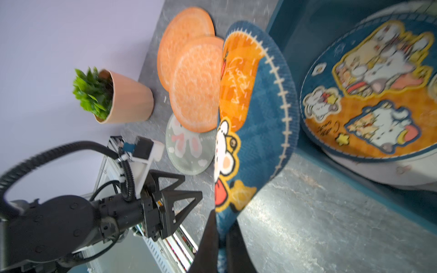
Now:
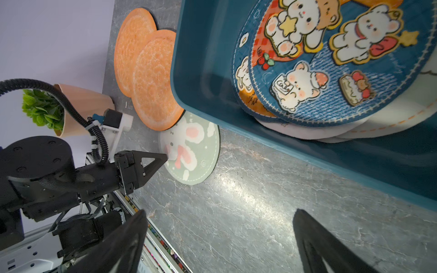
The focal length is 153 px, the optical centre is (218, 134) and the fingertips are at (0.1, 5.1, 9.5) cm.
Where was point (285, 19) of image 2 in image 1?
[375, 62]
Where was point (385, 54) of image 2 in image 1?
out of view
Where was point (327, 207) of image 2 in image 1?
[381, 245]
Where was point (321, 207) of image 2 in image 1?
[375, 243]
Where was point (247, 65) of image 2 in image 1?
[320, 95]
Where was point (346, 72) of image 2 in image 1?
out of view
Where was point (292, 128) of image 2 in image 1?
[364, 168]
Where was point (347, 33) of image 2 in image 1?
out of view
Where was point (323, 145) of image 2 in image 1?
[394, 190]
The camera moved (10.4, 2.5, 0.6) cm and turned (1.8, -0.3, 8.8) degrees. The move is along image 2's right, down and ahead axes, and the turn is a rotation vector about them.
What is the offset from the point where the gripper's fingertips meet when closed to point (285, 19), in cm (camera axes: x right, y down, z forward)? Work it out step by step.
Match in image 1: (375, 62)
Lens distortion: small
With the camera's turn undone = (375, 62) rotated by (-1.8, 0.3, -8.8) degrees = (362, 45)
Disparity in x = 362 − 285 = 77 px
Pixels from centre = 362 − 218 = 144 px
Depth = (focal length × move right − pixels from centre × move ahead) ÷ disparity = (153 × 10.4 − 144 × 0.6) ÷ 77 = (1591.2 − 86.4) ÷ 77 = 1504.8 ÷ 77 = 19.5 cm
Right of the camera ≈ 8.5 cm
Down from the camera ≈ -13.6 cm
From the fingertips = (right, down, depth) − fingertips = (8.5, -13.6, 19.5) − (0.1, 5.1, 9.5) = (8.4, -18.7, 10.0) cm
Between the fingers? no
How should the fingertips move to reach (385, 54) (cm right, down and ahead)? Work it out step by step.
Match in image 1: out of view, so can't triangulate
Estimated depth ≈ 15.0 cm
Right of the camera ≈ 16.5 cm
Down from the camera ≈ -7.2 cm
From the fingertips = (right, down, depth) − fingertips = (16.5, -7.2, 15.0) − (0.1, 5.1, 9.5) = (16.4, -12.3, 5.5) cm
Between the fingers? no
